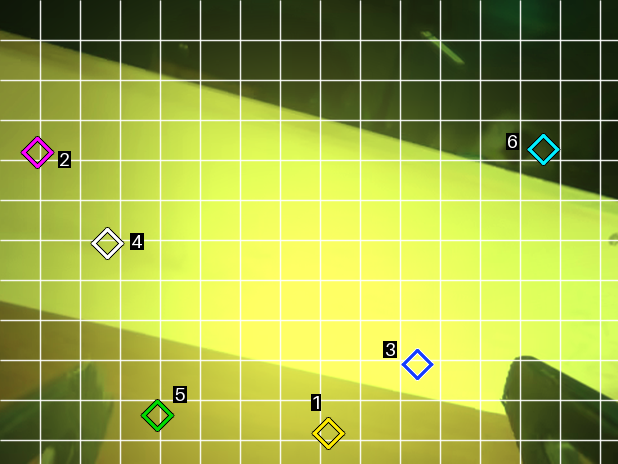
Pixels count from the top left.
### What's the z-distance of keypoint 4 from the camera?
24.8 inches

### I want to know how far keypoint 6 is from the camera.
25.1 inches

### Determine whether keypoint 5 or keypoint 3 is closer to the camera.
keypoint 5

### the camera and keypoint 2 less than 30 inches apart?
yes

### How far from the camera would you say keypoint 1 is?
21.5 inches

